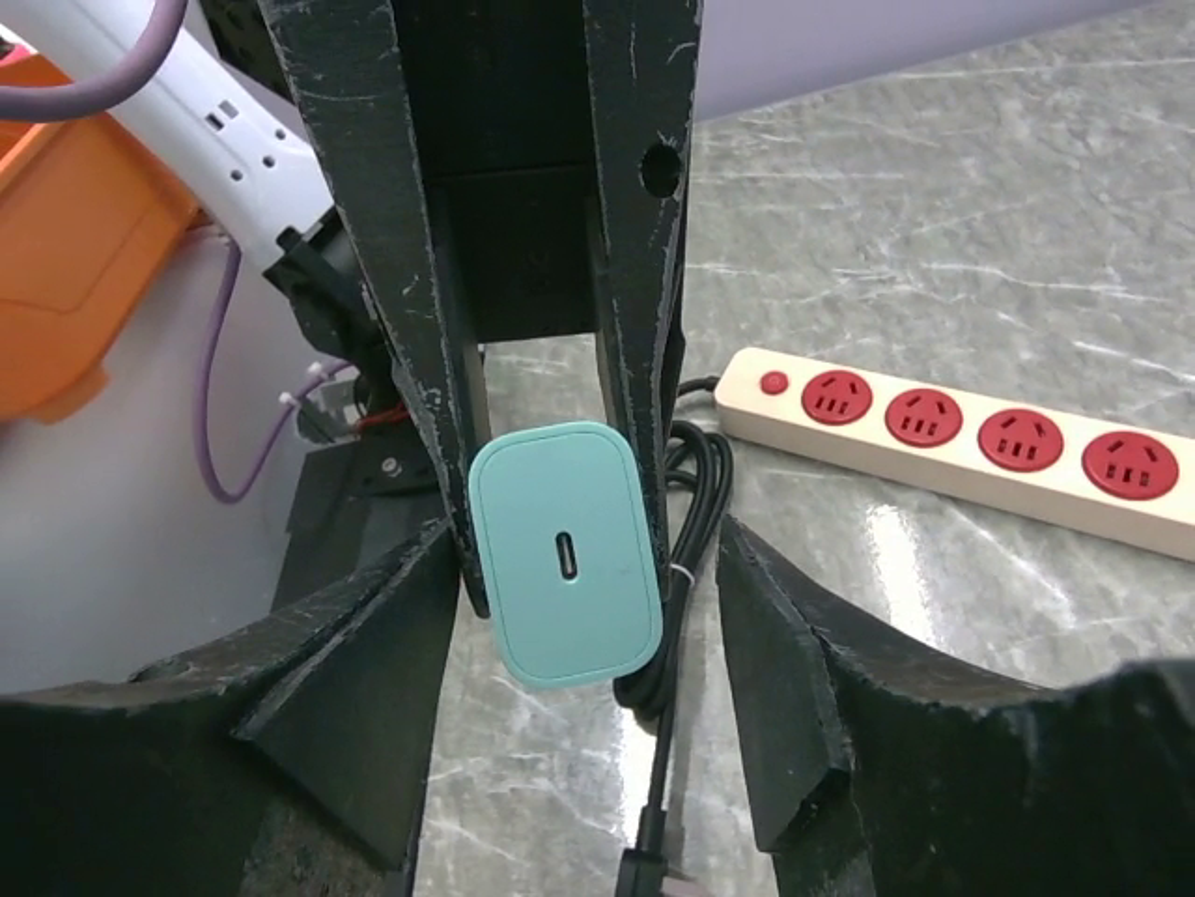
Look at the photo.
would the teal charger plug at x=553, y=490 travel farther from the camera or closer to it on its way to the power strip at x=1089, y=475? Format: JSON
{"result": "farther"}
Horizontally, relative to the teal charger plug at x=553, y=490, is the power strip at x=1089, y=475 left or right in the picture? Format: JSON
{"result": "right"}
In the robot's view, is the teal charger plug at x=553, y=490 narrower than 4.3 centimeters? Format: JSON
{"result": true}
